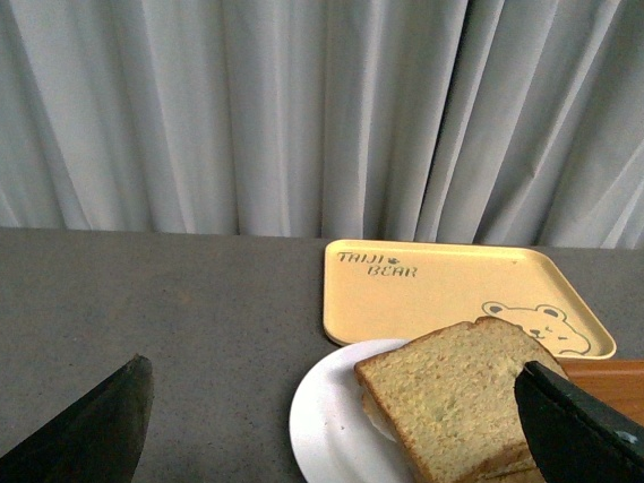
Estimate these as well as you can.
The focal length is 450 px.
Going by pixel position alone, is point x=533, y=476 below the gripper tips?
Yes.
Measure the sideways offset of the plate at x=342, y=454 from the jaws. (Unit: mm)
33 mm right, roughly.
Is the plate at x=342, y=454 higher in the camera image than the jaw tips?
No.
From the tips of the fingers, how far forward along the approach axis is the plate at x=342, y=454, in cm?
16.2 cm in the pointing direction.
